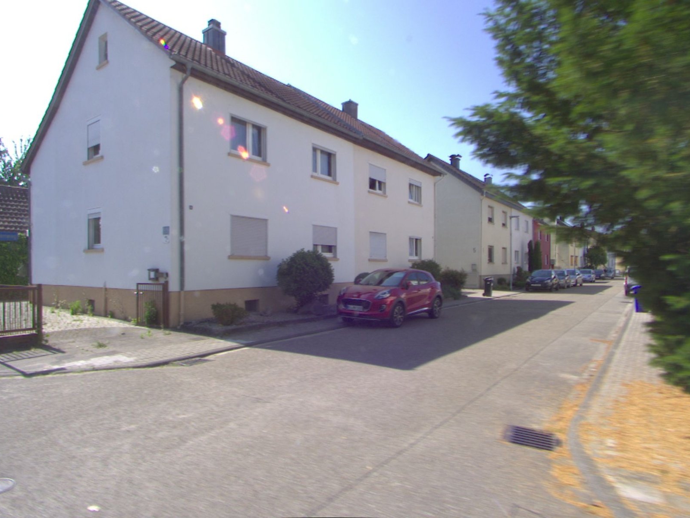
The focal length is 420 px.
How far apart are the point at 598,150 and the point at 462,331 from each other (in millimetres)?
7469

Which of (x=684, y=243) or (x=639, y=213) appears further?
(x=684, y=243)

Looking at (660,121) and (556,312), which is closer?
(660,121)

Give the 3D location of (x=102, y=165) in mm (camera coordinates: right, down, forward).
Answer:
(-7369, -2735, 12605)

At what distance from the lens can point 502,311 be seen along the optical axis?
16.2 m

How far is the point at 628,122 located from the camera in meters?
2.66

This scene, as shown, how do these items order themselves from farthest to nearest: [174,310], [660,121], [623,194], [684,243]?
[174,310]
[684,243]
[623,194]
[660,121]

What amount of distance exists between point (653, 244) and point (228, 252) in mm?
10084

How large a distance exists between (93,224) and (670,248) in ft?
47.3

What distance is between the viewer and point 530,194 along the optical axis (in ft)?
13.7

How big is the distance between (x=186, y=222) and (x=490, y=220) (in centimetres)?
2675

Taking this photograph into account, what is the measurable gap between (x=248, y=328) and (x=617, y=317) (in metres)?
12.7

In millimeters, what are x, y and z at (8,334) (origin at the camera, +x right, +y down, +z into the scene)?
(-7220, 1554, 8762)

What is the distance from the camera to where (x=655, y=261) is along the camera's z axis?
4.00m

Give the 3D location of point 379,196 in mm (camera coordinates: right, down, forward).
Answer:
(1486, -2630, 18713)

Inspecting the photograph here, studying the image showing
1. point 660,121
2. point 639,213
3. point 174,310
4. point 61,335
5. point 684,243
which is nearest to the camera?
point 660,121

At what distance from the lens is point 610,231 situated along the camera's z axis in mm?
4083

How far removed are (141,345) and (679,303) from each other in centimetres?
836

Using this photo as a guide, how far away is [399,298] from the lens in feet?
37.2

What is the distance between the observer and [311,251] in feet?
42.5

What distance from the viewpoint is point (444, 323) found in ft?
41.6

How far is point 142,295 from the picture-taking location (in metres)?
11.2

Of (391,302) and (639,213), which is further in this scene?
(391,302)
